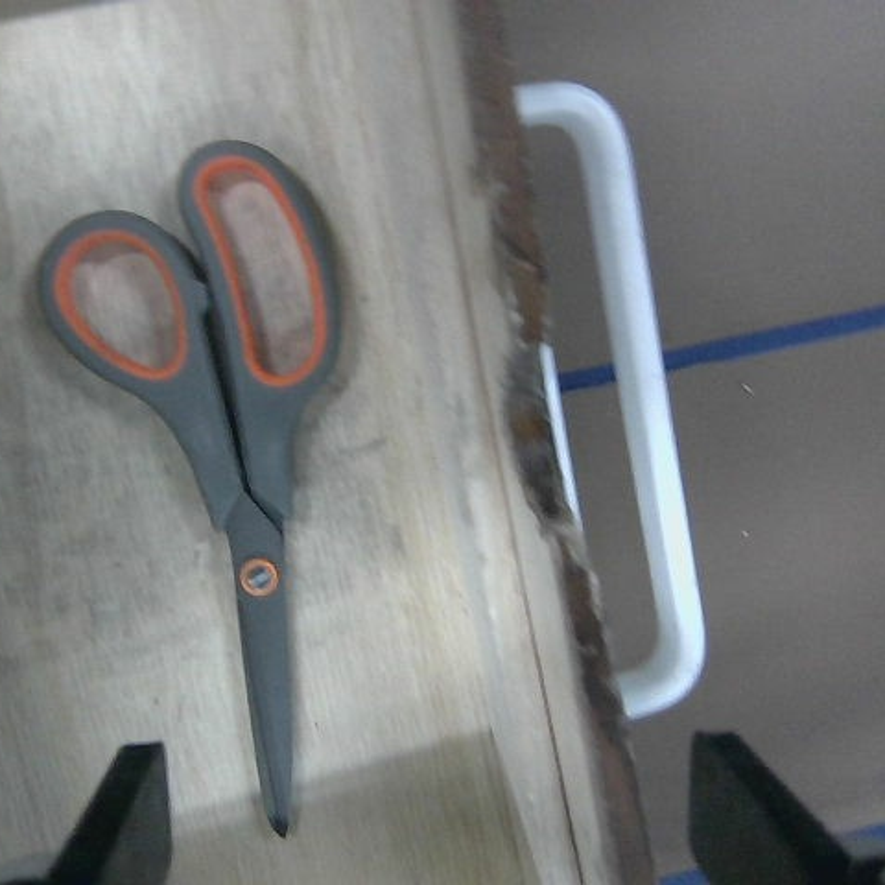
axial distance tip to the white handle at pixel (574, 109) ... 6.1 centimetres.
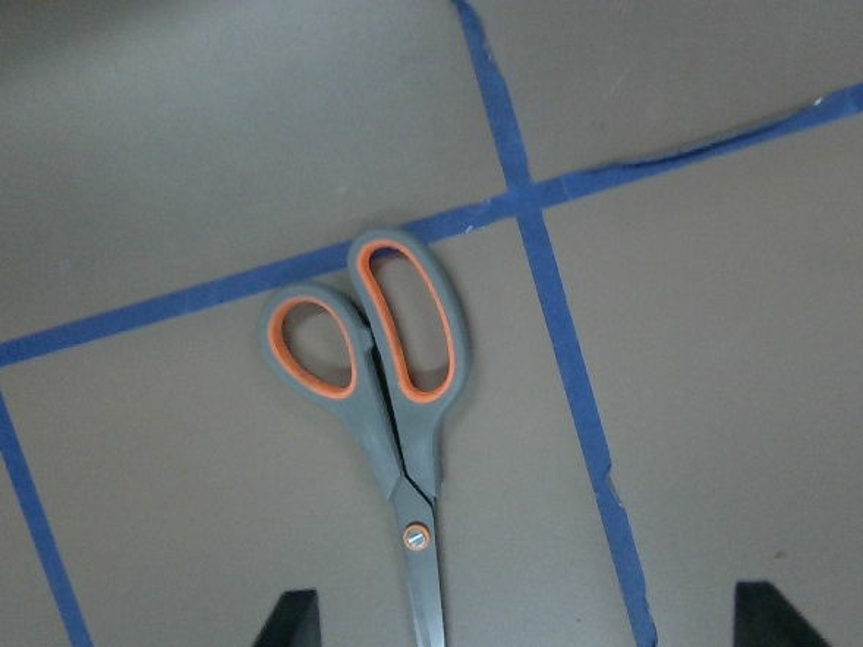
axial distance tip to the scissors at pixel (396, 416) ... 10.4 centimetres.
